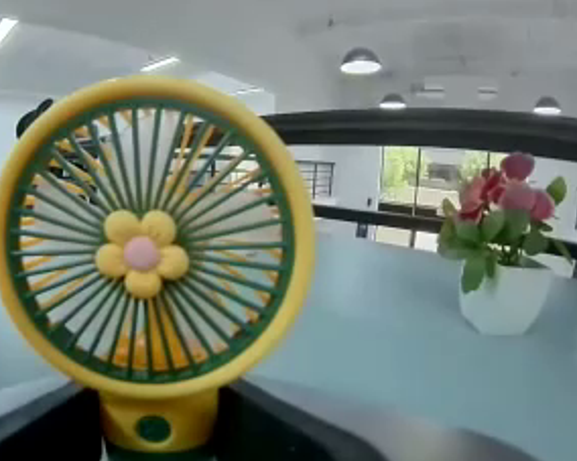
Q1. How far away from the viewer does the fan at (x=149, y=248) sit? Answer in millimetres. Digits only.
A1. 72

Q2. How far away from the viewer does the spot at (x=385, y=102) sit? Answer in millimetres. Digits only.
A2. 5895

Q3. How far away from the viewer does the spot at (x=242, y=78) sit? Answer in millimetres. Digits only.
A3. 3903

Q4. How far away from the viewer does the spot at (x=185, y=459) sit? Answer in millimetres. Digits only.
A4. 82

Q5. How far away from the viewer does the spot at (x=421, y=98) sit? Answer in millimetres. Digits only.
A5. 5822

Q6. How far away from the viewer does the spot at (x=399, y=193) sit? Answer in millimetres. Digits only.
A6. 6829

